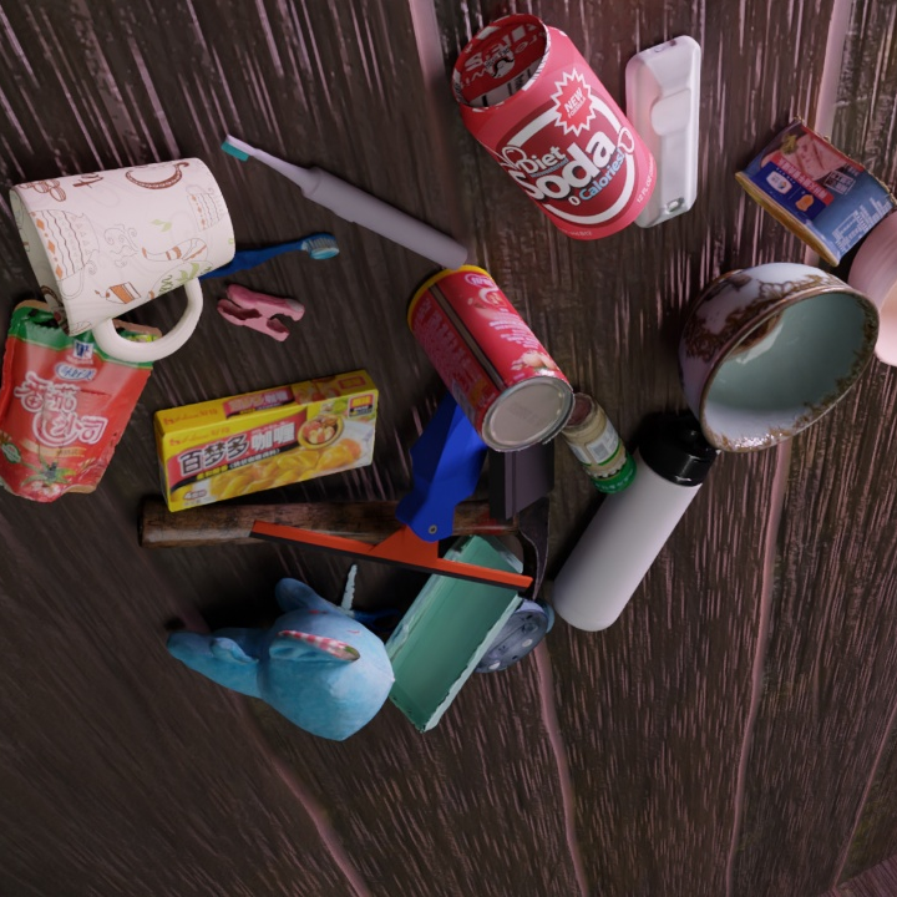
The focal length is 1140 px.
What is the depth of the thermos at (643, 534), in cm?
104.2
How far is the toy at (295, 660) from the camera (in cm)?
91.1
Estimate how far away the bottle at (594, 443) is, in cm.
94.6
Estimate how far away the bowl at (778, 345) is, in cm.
89.4
